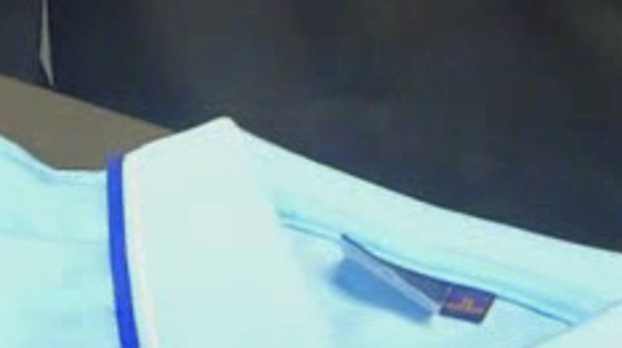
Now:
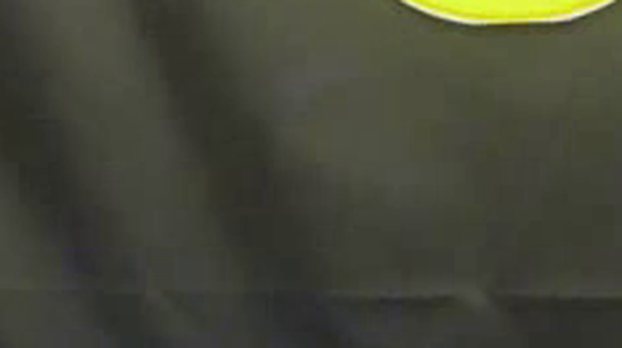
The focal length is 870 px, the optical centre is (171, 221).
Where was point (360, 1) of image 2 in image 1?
out of view
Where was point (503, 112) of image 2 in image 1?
out of view
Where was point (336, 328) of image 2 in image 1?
[559, 29]
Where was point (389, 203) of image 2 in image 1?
out of view
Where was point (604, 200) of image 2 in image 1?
out of view
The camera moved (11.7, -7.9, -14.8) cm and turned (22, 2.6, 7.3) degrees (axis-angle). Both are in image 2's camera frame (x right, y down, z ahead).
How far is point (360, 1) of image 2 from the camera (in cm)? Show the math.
Match in image 1: out of view, so can't triangulate
Estimated depth ≈ 76.4 cm
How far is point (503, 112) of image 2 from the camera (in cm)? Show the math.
Match in image 1: out of view, so can't triangulate
Estimated depth ≈ 73.5 cm
